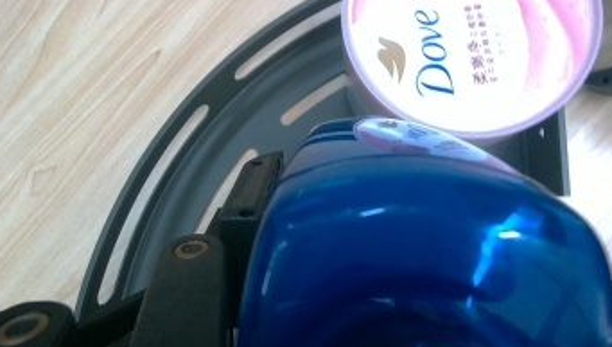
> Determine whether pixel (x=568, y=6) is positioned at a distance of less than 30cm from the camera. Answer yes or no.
Yes.
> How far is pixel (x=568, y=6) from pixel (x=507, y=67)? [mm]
33mm.
